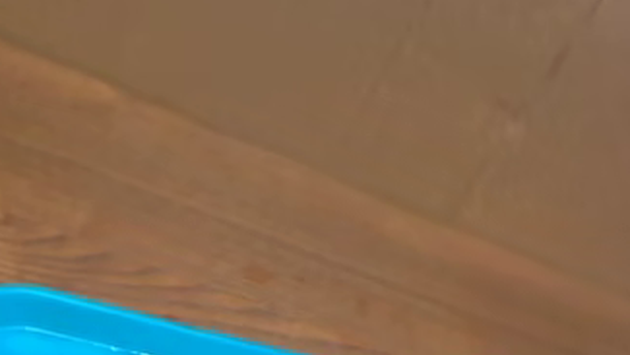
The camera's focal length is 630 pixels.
Q: Compute the depth of pixel (16, 66) in camera coordinates. Reply in plain English.
A: Roughly 0.52 metres.
Q: Please compute the straight-line distance between pixel (20, 55) and pixel (16, 66). Reply in plain English.
A: roughly 0.03 metres
Q: How much is the distance from pixel (493, 33) to pixel (208, 301)? Reply in plain English.
A: That's roughly 0.39 metres.
Q: How much is the distance from pixel (125, 233) to pixel (204, 222)? Reply in plain English.
A: It comes to 0.07 metres.
Q: Give me the range from the camera to pixel (204, 222). Reply in plain English.
A: That's 0.46 metres.
Q: Identify the one closer to the camera: pixel (493, 33) or pixel (125, 233). Reply in plain English.
A: It's pixel (125, 233).
Q: Camera-to-pixel (20, 55) range? Reply in plain English.
A: 0.55 metres, roughly.
Q: From this vantage point, how far off is pixel (208, 301)? Reply in plain English.
A: Around 0.39 metres.
